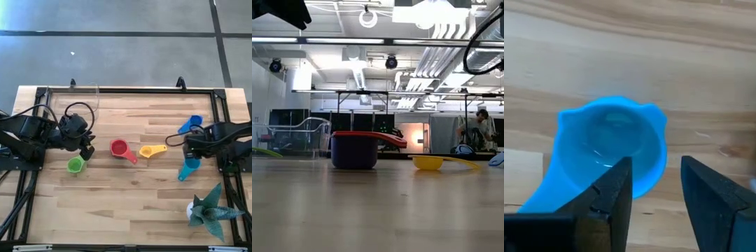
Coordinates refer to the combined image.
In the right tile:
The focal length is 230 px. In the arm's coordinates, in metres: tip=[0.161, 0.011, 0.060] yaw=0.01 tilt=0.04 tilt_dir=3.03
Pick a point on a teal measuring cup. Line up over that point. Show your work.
Teal measuring cup: at (612, 143)
Going straight down, the gripper lands at: (657, 136)
Offset right in the image ≈ -0.034 m
Offset up in the image ≈ -0.022 m
Image right, in the arm's axes = (cos(yaw), sin(yaw)) = (cos(0.01), sin(0.01)) = (1.000, 0.010)
Image up, in the arm's axes = (-sin(yaw), cos(yaw)) = (-0.010, 1.000)
Move = offset right * image right + offset up * image up = -0.034 * (1.000, 0.010) + (-0.022) * (-0.010, 1.000) = (-0.034, -0.022) m
Target = tip + move = (0.161, 0.011) + (-0.034, -0.022) = (0.127, -0.011) m
Distance to move = sqrt((-0.034)^2 + (-0.022)^2) = 0.040 m
Lined up already (within 0.02 m)? 0.040 >= 0.02, so no
